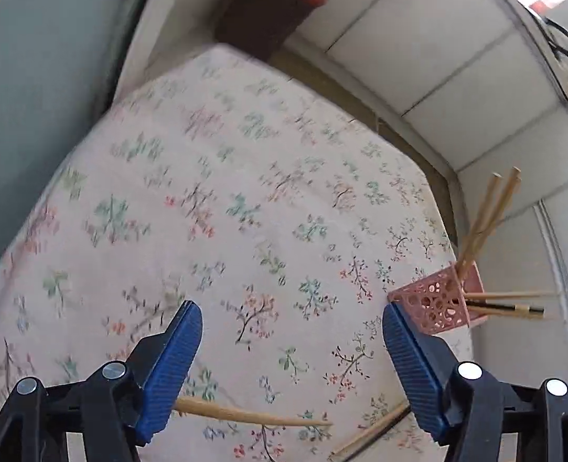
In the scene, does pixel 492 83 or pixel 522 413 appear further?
pixel 492 83

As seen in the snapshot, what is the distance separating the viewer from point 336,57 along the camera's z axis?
1.063 m

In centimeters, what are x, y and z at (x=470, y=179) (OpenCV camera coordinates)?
(80.6, -22.0, 122.3)

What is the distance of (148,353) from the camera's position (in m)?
0.079

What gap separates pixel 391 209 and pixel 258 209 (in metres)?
0.239

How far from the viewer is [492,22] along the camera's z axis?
764 mm

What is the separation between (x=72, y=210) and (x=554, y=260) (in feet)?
3.685

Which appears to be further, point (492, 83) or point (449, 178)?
point (449, 178)

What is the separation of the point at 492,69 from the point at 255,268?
117.9 cm

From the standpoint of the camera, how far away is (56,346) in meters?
0.171

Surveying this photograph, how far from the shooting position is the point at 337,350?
30.8 centimetres

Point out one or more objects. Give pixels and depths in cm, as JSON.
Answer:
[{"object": "cloth", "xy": [216, 209], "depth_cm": 29.9}, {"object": "loose chopstick", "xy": [253, 415], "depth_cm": 22.6}]

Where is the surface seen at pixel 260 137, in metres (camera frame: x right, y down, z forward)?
(-0.028, -0.113, 0.380)

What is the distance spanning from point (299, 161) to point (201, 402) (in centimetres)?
29.6

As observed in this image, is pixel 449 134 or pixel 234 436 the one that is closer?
pixel 234 436

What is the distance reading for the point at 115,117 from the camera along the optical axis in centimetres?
27.4

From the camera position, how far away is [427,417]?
0.067m

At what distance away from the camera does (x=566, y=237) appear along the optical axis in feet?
2.350
